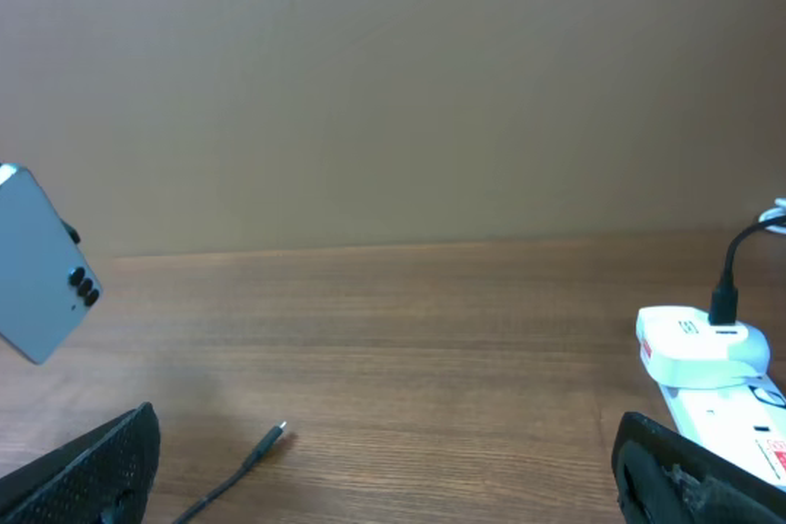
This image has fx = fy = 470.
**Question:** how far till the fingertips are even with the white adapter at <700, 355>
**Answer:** 17.2 centimeters.

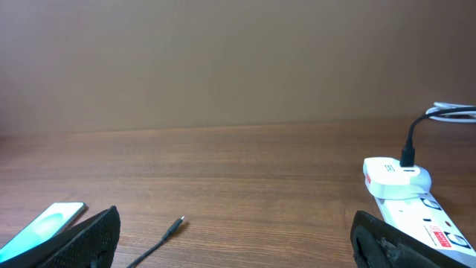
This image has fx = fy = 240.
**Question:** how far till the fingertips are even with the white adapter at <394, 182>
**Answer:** 17.3 centimeters.

